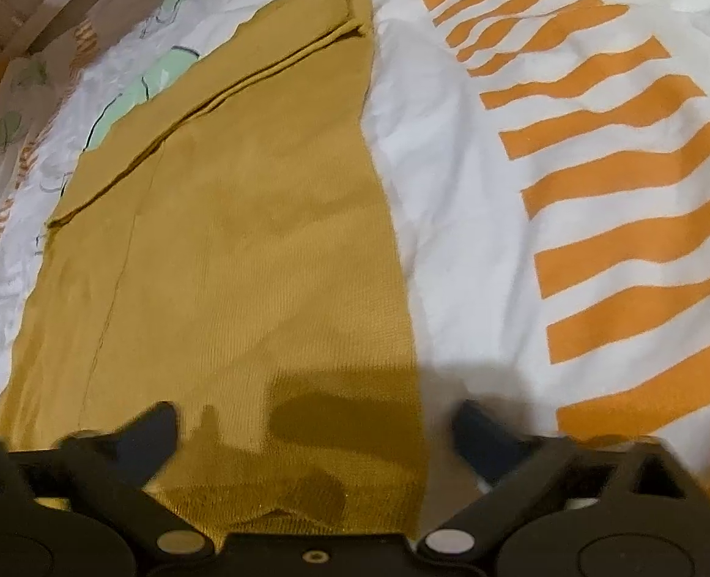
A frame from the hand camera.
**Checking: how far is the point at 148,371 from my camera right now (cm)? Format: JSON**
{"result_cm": 20.5}

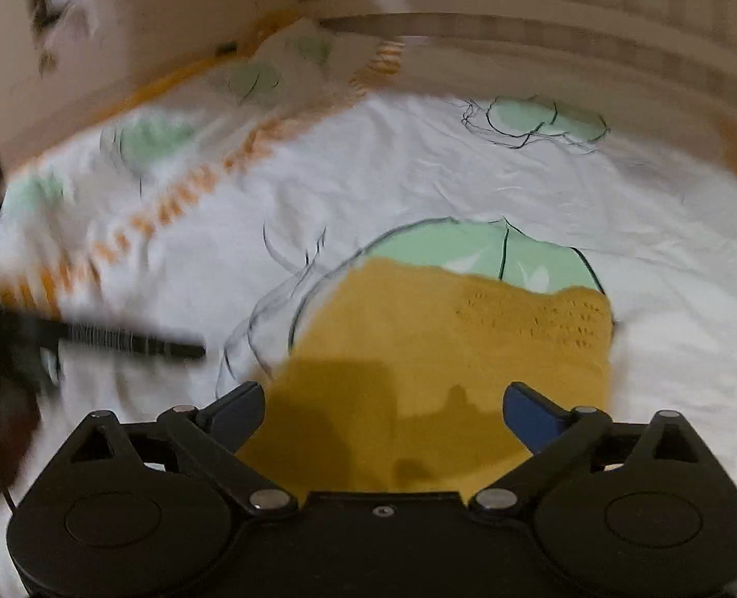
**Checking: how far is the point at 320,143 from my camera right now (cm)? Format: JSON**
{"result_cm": 52.7}

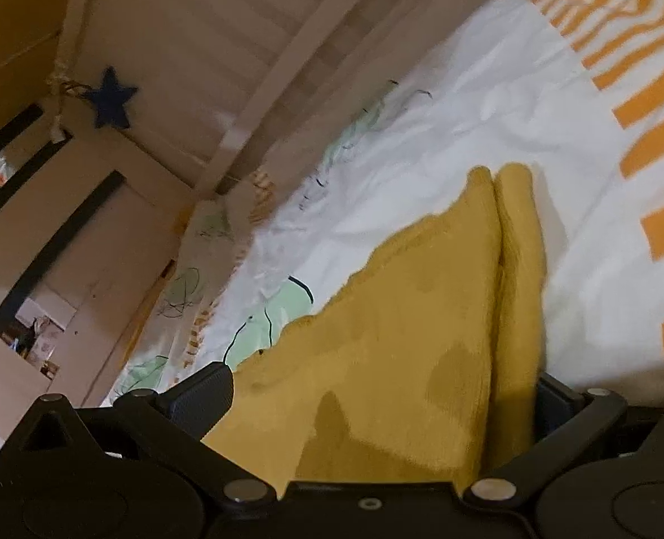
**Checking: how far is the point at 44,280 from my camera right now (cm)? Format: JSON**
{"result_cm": 107.0}

